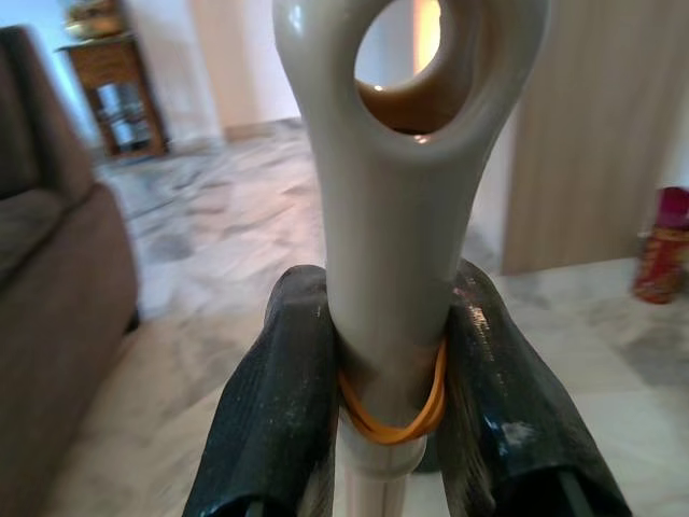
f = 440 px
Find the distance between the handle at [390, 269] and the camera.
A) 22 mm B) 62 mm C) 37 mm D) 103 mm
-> B)
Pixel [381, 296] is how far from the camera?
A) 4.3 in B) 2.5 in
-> B)
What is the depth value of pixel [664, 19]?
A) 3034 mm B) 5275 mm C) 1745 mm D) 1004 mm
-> D)
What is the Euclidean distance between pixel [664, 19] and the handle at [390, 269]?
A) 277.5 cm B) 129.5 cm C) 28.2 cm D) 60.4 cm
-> B)
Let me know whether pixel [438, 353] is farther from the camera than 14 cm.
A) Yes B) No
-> B)
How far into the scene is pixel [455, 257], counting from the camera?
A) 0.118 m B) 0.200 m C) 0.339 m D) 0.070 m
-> D)
